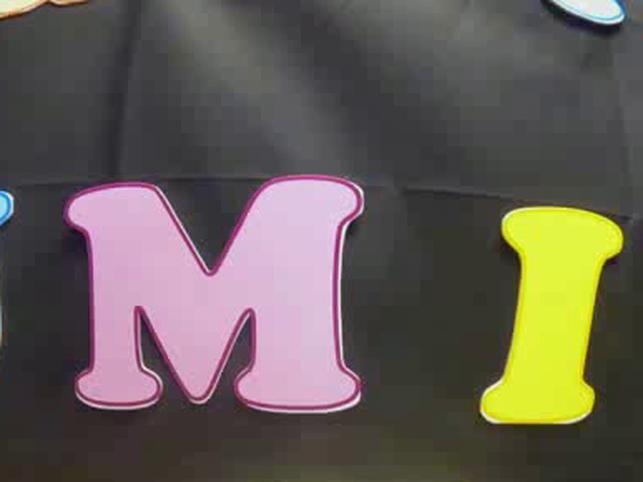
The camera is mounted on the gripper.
Along the viewing direction, how far away is the point at (x=70, y=434)? -> Roughly 60.1 centimetres
Along the viewing direction, how far away is the point at (x=343, y=205)? -> Roughly 60.4 centimetres
Along the viewing direction, how far away is the point at (x=444, y=57)? -> Roughly 62.4 centimetres
Along the viewing direction, how far away is the point at (x=452, y=145)? -> Roughly 61.3 centimetres
Along the viewing direction, how far away is the point at (x=386, y=4)? -> Roughly 63.2 centimetres
Along the viewing direction, how far away is the point at (x=411, y=328)? -> Roughly 60.2 centimetres
Q: distance between the point at (x=386, y=4) and the point at (x=266, y=439)? -> Roughly 64.6 centimetres
does the camera sit more than 100 centimetres from the point at (x=266, y=439)
Return a boolean. -> False
